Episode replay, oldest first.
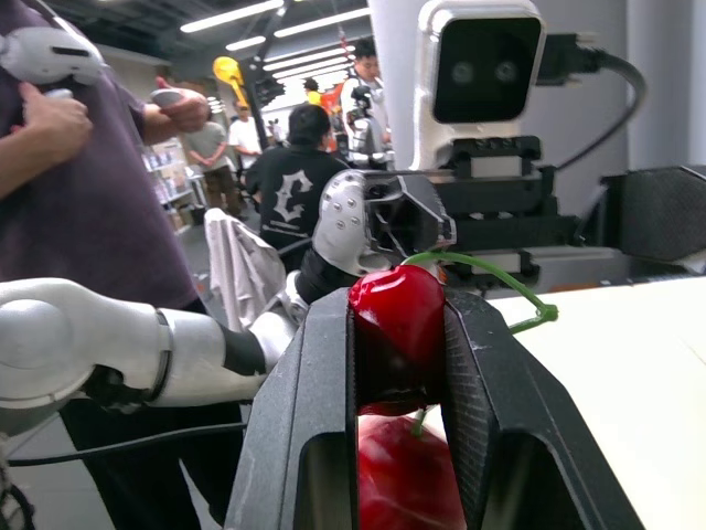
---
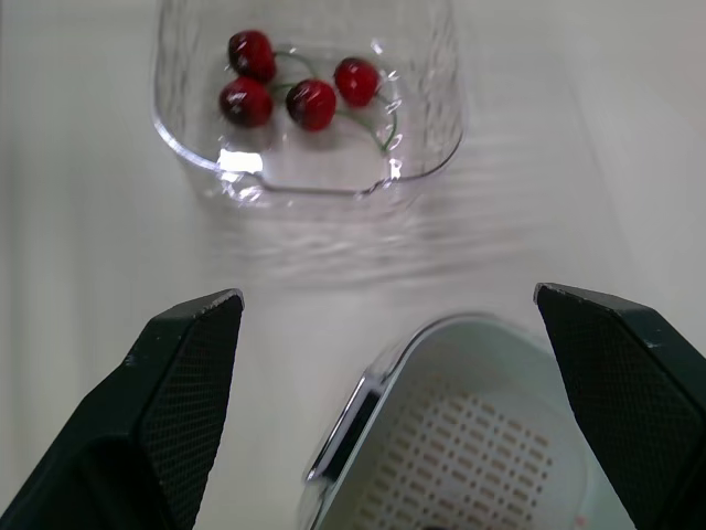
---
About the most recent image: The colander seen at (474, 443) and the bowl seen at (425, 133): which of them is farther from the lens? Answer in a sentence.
The bowl sits farther back.
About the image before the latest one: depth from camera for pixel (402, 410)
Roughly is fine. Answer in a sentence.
It's about 0.08 metres away.
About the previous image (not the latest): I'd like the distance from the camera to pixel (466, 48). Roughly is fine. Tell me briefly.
About 0.16 metres.
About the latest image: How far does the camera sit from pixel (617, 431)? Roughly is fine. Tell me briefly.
About 0.07 metres.
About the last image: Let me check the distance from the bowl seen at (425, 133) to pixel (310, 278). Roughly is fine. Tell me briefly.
0.13 metres or so.
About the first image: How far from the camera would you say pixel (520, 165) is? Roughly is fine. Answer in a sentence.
The camera is 0.17 metres from pixel (520, 165).
